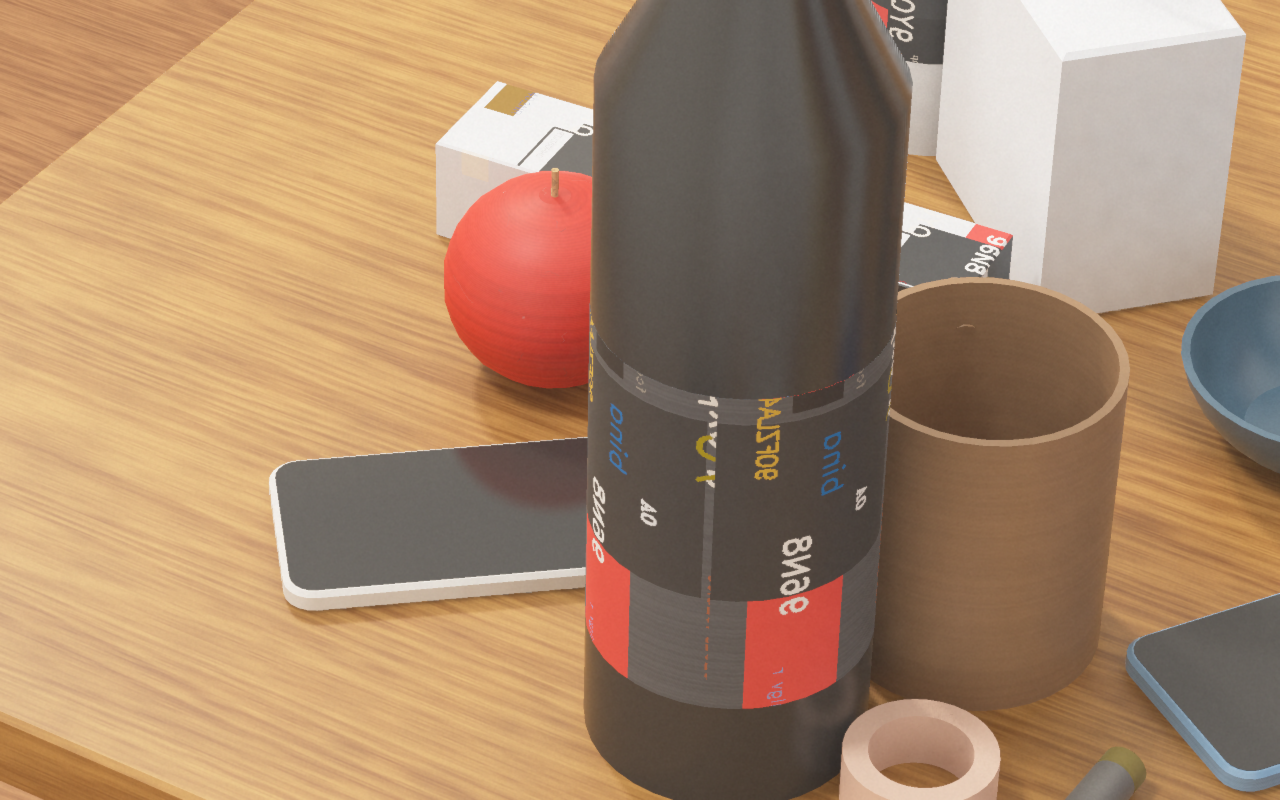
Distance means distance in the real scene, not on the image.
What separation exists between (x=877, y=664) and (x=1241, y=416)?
186 millimetres

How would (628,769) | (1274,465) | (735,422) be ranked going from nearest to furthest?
(735,422), (628,769), (1274,465)

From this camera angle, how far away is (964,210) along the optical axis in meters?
1.506

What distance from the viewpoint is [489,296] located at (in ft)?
4.518

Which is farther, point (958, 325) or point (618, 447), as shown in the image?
point (958, 325)

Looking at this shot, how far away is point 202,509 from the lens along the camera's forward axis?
4.465ft

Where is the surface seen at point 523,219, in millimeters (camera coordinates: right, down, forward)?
(-39, -60, 1379)

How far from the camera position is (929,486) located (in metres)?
1.241

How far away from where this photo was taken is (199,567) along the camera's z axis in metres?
1.337

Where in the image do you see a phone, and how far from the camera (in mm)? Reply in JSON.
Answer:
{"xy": [431, 524], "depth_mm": 1344}

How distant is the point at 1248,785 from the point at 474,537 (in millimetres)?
261

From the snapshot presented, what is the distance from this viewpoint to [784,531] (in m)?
1.190

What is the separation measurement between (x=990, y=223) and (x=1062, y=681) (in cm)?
23.7

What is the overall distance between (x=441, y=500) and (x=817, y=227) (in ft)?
0.870

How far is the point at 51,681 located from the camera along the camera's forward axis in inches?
50.88

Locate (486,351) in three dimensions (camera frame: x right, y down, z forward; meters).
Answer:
(-0.051, -0.016, 1.391)

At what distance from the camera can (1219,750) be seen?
1.266m
